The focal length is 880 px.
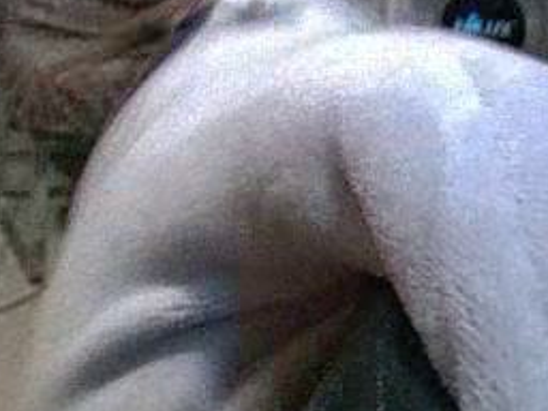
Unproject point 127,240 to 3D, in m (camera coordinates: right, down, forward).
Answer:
(-0.018, 0.004, 0.114)

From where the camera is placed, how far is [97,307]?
0.115m

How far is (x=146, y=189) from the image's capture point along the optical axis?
0.372 ft

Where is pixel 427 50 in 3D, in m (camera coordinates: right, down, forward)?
(0.014, -0.015, 0.081)

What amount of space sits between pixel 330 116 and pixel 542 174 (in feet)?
0.071

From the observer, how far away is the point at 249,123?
96mm

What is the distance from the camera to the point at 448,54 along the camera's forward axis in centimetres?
8.0

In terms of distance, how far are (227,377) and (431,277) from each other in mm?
44

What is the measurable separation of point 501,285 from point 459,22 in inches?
33.17

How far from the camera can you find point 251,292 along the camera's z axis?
10.2 centimetres

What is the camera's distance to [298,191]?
0.086m

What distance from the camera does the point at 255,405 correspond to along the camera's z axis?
0.333 ft

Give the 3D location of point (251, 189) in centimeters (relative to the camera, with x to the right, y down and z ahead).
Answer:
(-0.2, -0.2, 9.4)

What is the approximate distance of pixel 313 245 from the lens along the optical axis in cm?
8.8

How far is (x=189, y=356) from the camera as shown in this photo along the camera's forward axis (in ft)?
0.348

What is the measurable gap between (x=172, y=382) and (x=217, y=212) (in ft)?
0.071
